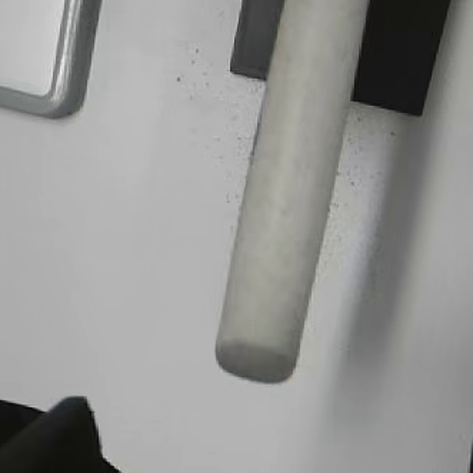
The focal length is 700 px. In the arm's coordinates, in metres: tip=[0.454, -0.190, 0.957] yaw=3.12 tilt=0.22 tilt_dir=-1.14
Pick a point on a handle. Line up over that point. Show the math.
Handle: pixel (323, 22)
Going straight down, the gripper lands at: (301, 381)
Gap right in the image ≈ 0.004 m
Gap up in the image ≈ 0.075 m
Image right, in the arm's axes = (cos(yaw), sin(yaw)) = (cos(3.12), sin(3.12)) = (-1.000, 0.022)
Image up, in the arm's axes = (-sin(yaw), cos(yaw)) = (-0.022, -1.000)
Move = gap right * image right + gap up * image up = 0.004 * (-1.000, 0.022) + 0.075 * (-0.022, -1.000) = (-0.006, -0.075) m
Target = tip + move = (0.454, -0.190) + (-0.006, -0.075) = (0.448, -0.265) m
Length of the move = sqrt((-0.006)^2 + (-0.075)^2) = 0.075 m
Lined up before the move (within 0.02 m)? 0.075 >= 0.02, so no
